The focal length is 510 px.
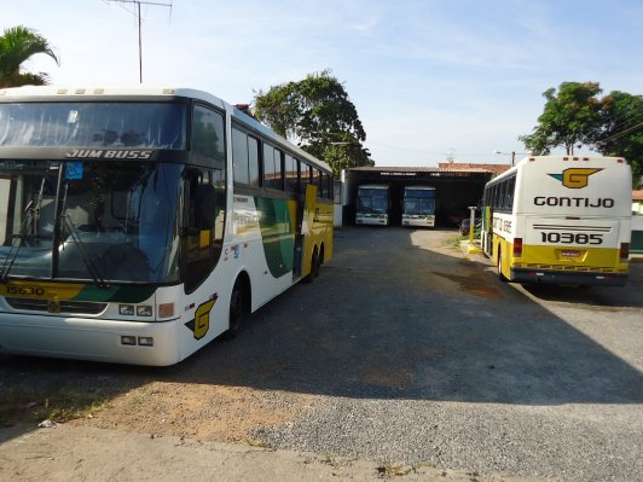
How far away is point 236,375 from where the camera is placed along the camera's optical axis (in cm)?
566

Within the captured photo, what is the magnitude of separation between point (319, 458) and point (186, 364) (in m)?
2.62

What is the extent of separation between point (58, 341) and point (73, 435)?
4.48 ft

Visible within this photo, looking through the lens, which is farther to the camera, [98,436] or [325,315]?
[325,315]

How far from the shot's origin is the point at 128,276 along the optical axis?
496 cm

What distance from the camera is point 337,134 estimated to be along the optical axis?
3753 centimetres

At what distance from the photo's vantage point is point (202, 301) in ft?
18.8

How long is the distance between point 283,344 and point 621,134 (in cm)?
3247

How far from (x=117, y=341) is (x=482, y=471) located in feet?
11.5

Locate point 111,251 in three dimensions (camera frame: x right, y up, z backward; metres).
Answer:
(-2.07, -0.11, -5.01)

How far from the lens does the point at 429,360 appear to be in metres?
6.40

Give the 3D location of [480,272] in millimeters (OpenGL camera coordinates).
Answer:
(4578, -909, -14867)

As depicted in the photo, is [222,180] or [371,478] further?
[222,180]

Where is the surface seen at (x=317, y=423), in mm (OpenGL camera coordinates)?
(-39, -1604, -4483)

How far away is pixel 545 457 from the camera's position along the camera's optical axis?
13.2ft

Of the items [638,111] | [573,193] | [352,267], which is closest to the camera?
[573,193]

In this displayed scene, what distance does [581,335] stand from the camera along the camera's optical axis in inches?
312

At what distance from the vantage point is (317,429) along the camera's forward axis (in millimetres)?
4370

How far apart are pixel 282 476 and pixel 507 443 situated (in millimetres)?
1897

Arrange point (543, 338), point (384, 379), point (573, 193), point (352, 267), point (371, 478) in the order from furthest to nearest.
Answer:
point (352, 267) > point (573, 193) > point (543, 338) > point (384, 379) > point (371, 478)

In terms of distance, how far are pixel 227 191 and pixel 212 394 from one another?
2.53 meters

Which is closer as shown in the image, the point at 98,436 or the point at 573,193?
the point at 98,436

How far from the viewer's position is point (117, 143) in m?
5.18
